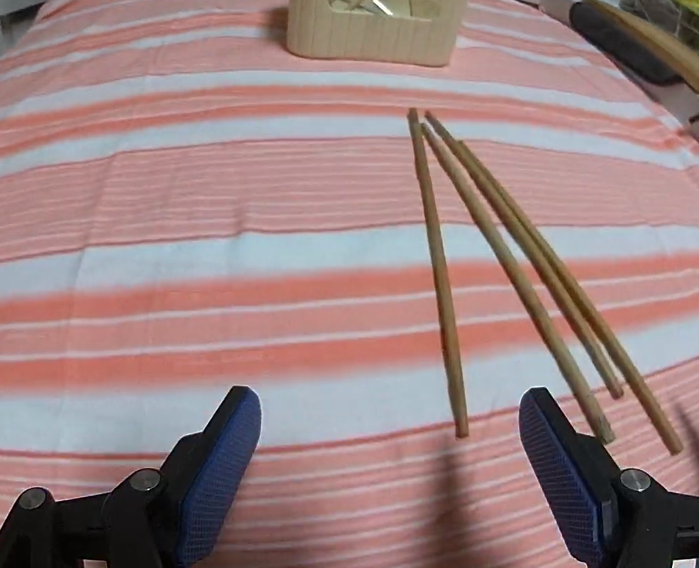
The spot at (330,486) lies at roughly 14.1 cm from the camera.
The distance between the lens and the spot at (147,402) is 15.2 cm.
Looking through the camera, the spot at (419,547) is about 12.9 cm away.
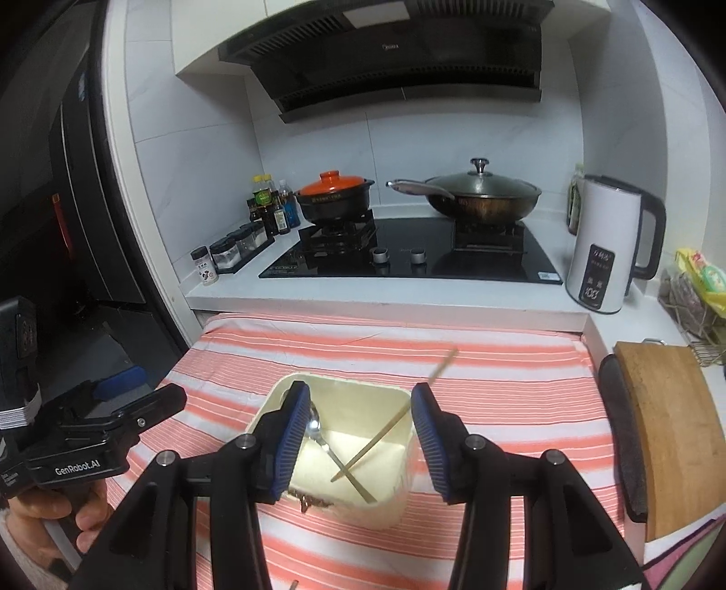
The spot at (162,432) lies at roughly 39.3 cm from the camera.
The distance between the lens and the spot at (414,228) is 82.6 cm.
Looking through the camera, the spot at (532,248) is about 62.0 cm away.
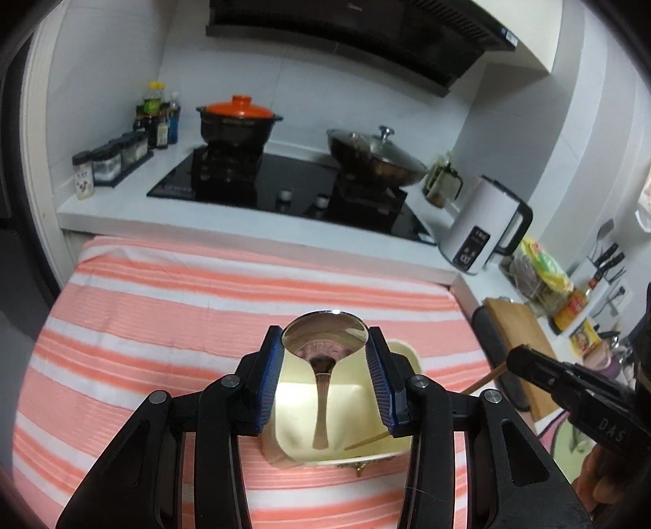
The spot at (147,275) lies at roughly 36.8 cm from the camera.
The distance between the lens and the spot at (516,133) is 57.7 cm.
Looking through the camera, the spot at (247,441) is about 24.2 cm away.
